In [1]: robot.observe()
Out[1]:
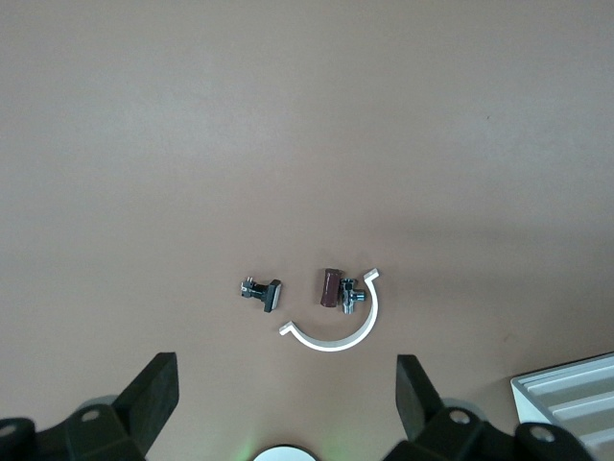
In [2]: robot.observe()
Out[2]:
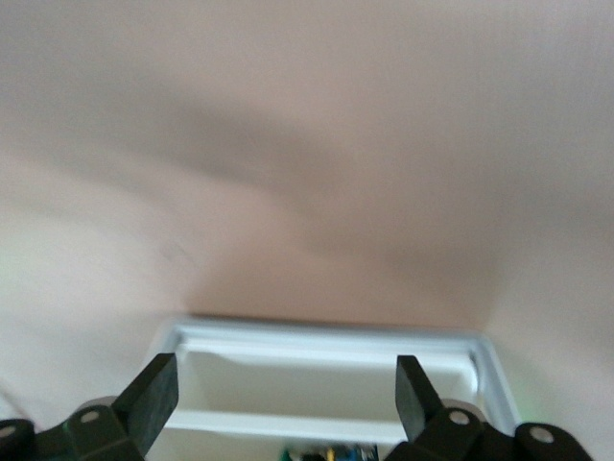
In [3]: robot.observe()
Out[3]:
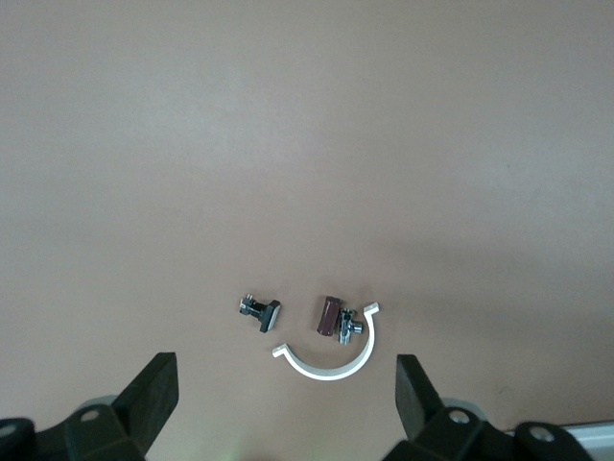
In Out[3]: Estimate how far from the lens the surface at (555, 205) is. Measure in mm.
Around 590 mm.
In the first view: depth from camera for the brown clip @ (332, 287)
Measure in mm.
Around 624 mm.
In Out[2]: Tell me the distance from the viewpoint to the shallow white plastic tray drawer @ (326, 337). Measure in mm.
Around 336 mm.
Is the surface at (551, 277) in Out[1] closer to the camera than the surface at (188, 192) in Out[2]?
No.
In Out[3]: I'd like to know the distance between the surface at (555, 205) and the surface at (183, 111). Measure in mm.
Around 618 mm.
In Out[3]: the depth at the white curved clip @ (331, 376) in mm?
Around 641 mm.
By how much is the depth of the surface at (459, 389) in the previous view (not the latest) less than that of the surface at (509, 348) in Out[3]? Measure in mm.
292 mm.
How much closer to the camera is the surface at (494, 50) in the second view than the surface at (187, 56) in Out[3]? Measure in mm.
403 mm.
